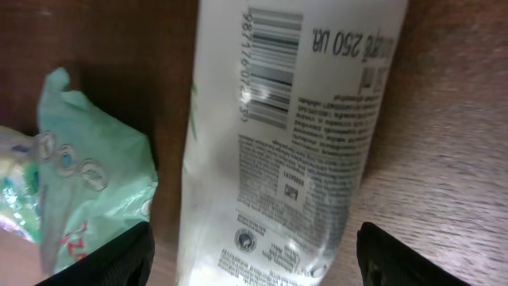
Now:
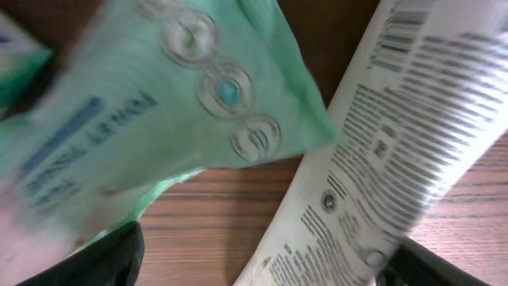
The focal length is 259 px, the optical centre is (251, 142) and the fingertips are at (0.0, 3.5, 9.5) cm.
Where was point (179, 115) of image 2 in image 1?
[56, 187]
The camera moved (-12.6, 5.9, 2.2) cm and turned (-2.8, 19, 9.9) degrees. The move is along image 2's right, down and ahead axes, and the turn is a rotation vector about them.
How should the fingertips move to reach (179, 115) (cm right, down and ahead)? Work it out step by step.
Match in image 1: (56, 187)
Lens distortion: small
With the camera's turn undone = (56, 187) rotated by (2.8, -19, -9.9) degrees = (-111, 245)
Disparity in x = -111 - 179 = -290 px
Pixels from centre = -111 - 251 = -362 px
Depth = (focal length · move right - pixels from centre · move ahead) / disparity = (259 · (-12.6) - (-362) · 2.2) / (-290) = (-3263.4 - (-796.4)) / (-290) = -2467 / (-290) = 8.5 cm
Right of the camera = (x - centre x) · depth / focal length = (179 - 251) · 8.5 / 259 = -2.4 cm
Down from the camera = (y - centre y) · depth / focal length = (115 - 142) · 8.5 / 259 = -0.9 cm
From the fingertips = (right, down, depth) - fingertips = (-2.4, -0.9, 8.5) - (0.0, 3.5, 9.5) = (-2.4, -4.4, -1.0) cm
Between the fingers? no
